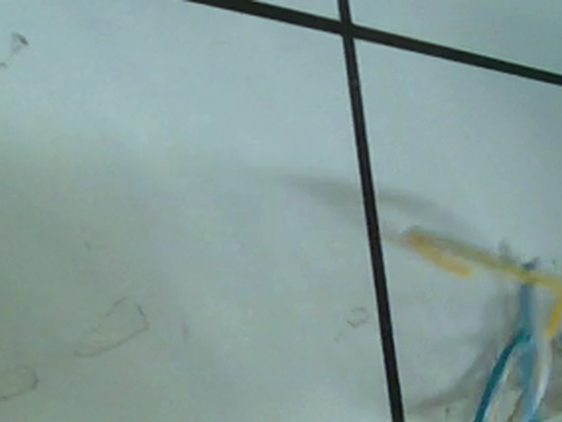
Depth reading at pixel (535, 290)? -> 0.208 metres.
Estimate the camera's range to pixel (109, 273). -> 0.141 metres.
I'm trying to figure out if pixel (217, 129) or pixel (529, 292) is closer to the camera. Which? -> Pixel (217, 129).
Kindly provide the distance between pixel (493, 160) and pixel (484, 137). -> 0.007 metres.
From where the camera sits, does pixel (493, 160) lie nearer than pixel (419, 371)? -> No.
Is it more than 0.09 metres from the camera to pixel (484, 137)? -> Yes.
